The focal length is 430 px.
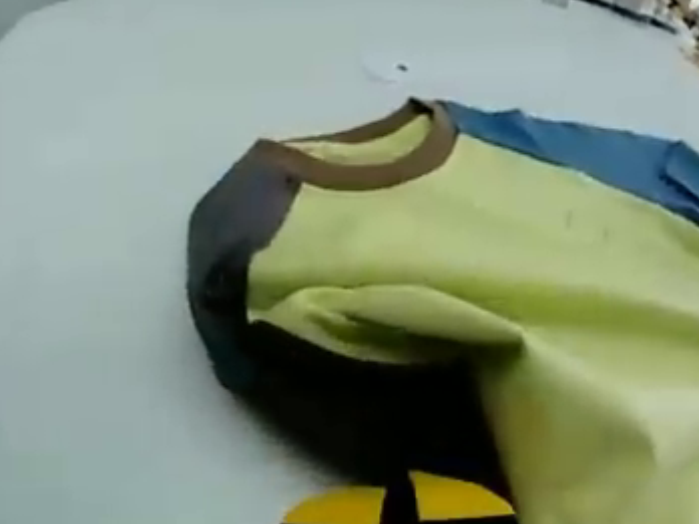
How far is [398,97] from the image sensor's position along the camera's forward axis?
299 mm

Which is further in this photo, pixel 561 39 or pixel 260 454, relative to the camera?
pixel 561 39

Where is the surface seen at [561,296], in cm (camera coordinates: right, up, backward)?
(9.3, -1.4, -17.1)

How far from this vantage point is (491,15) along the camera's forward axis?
546 millimetres

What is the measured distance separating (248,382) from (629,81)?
0.612 meters

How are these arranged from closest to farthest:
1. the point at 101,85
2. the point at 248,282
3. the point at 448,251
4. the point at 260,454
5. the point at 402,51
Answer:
the point at 260,454, the point at 248,282, the point at 448,251, the point at 101,85, the point at 402,51

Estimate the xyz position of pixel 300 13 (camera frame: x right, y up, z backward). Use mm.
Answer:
(-61, 289, -432)

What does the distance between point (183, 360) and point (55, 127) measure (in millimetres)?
234

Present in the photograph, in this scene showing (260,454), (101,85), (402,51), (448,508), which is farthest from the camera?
(402,51)

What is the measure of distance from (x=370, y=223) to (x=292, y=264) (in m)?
0.050

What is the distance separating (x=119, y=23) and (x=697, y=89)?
100.5 centimetres

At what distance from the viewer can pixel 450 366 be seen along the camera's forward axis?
135 mm

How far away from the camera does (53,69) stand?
1.075ft

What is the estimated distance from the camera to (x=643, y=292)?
0.182m

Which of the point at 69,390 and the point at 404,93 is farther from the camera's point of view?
the point at 404,93

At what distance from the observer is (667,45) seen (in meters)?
0.899

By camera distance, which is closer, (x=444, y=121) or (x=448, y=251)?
(x=448, y=251)

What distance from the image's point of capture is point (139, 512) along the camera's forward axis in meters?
0.110

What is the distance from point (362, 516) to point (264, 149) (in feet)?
0.612

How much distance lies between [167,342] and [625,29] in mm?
1236

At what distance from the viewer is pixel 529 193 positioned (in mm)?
233

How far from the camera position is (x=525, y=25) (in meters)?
0.545

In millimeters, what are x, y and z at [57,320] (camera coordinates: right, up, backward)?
(-128, -23, -153)
